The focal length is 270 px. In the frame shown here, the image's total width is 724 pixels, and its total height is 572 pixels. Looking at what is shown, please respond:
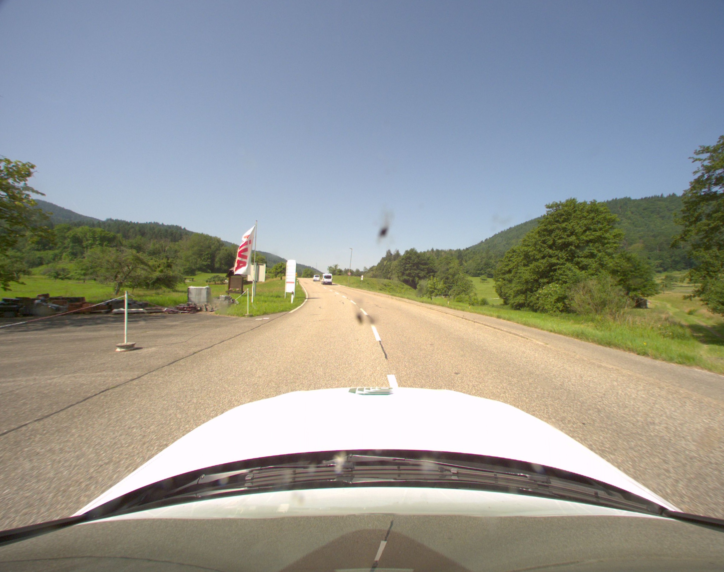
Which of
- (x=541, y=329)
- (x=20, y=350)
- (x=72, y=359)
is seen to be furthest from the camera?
(x=541, y=329)

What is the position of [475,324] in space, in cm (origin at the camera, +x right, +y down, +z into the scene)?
(397, 145, 989)

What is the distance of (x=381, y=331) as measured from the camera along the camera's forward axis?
28.8 feet

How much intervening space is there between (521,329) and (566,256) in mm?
44105

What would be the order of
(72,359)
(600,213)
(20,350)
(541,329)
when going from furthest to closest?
(600,213)
(541,329)
(20,350)
(72,359)

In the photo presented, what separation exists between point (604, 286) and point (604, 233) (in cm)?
1007

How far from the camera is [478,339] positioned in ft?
24.1

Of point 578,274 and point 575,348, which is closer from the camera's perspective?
point 575,348

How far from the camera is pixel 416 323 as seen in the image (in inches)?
411

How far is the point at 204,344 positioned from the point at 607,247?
56.3m

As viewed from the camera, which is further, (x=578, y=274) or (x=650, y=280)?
(x=650, y=280)

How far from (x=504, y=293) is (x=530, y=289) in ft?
34.4

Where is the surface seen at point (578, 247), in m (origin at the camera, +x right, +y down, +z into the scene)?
(36.01, -6.24, 46.10)

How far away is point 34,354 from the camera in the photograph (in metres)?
5.74

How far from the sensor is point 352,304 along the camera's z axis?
1886 cm

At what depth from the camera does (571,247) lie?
43.2 metres

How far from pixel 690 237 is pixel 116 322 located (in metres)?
41.8

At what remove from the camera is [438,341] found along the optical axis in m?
7.13

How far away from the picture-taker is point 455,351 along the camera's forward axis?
241 inches

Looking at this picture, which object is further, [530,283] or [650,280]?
[650,280]

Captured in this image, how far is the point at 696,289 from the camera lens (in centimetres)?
2377

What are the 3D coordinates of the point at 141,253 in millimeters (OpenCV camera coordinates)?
(-32086, -4301, 38585)

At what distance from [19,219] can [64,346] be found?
935 centimetres
